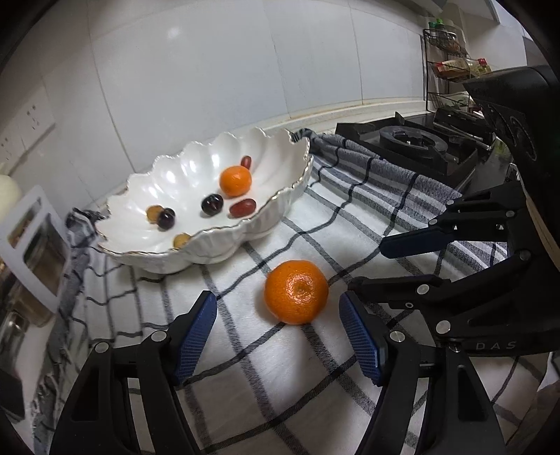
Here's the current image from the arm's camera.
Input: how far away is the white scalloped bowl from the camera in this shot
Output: Around 31.8 centimetres
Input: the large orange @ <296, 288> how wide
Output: Around 4.5 centimetres
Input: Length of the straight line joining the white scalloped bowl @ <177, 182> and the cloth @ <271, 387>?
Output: Around 31.8 centimetres
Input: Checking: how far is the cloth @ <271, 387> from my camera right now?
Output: Around 12.0 centimetres
